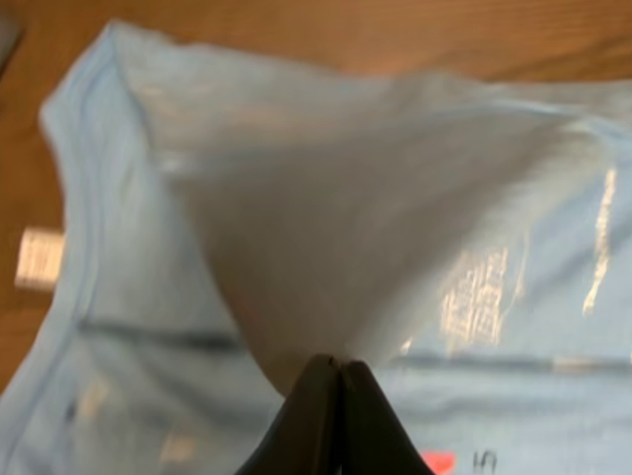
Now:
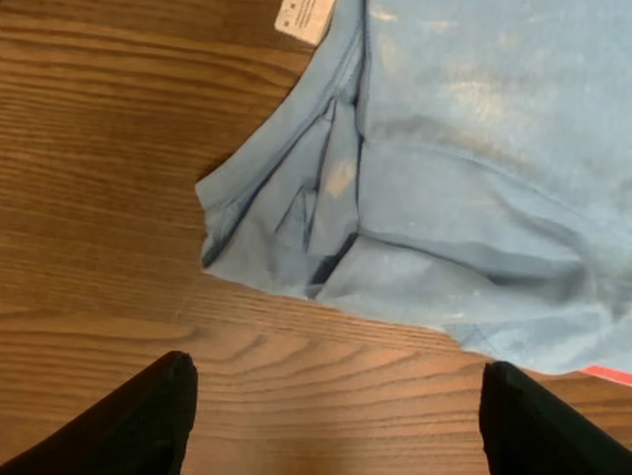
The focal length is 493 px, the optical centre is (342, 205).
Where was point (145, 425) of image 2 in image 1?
on the gripper
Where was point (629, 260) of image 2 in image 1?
[437, 405]
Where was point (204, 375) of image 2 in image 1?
out of view
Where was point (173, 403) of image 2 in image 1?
on the gripper
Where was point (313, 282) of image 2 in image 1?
out of view
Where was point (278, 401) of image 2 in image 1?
out of view
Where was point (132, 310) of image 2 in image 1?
out of view
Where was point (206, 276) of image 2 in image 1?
out of view
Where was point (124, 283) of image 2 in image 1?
out of view
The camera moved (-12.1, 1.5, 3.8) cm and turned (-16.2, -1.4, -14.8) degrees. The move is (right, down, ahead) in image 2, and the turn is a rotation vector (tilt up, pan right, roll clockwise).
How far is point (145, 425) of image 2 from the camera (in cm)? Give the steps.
In image 1: it moves with the camera, so can't triangulate
Depth by eye ≈ 7.3 cm
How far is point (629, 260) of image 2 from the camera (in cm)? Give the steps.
In image 1: (437, 405)
Lens distortion: small
Without the rotation = (437, 405) rotated by (16.2, 1.4, 14.8) degrees = (409, 275)
Disparity in x = 409 - 629 = -220 px
Pixels from centre = 409 - 342 = 67 px
Depth = (focal length × move right - pixels from centre × move ahead) / disparity = (493 × (-12.1) - 67 × 3.8) / (-220) = (-5965.3 - 254.6) / (-220) = -6219.9 / (-220) = 28.3 cm
